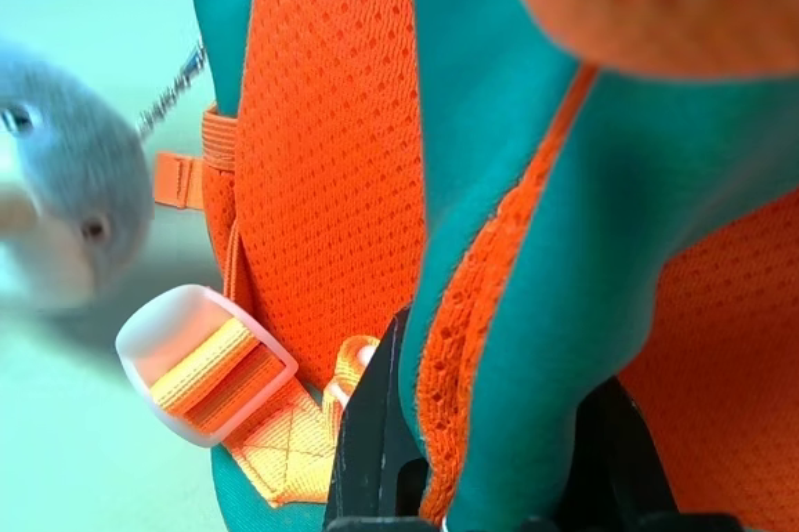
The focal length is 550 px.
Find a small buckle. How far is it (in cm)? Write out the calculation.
Location: (201, 361)
Endpoints: (147, 304), (250, 414)
Size in pixels = √((250 - 147)² + (414 - 304)²) = 151 px
Real size ≈ 3.7 cm
Depth = focal length × real size / size in pixels = 550 × 3.7 / 151 = 13.5 cm
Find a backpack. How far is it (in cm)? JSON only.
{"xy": [578, 224], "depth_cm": 5.6}
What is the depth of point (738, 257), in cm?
9.2
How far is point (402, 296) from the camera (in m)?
0.12
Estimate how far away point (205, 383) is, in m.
0.13
